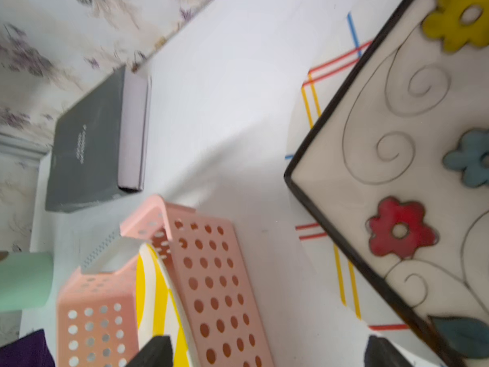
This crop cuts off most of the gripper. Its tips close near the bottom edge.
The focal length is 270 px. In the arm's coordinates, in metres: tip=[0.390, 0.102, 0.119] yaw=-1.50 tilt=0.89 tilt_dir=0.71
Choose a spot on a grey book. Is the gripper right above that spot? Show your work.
Grey book: pixel (98, 152)
Spot straight below the gripper: (362, 308)
Offset right in the image ≈ -0.366 m
Offset up in the image ≈ 0.170 m
Image right, in the arm's axes = (cos(yaw), sin(yaw)) = (cos(-1.50), sin(-1.50)) = (0.071, -0.997)
Image up, in the arm's axes = (-sin(yaw), cos(yaw)) = (0.997, 0.071)
Move = offset right × image right + offset up × image up = -0.366 × (0.071, -0.997) + 0.170 × (0.997, 0.071) = (0.144, 0.377) m
Goal = tip + move = (0.390, 0.102) + (0.144, 0.377) = (0.534, 0.479) m
Distance to move = √(0.144² + 0.377²) = 0.404 m
Lined up (within 0.02 m)? 0.404 ≥ 0.02, so no
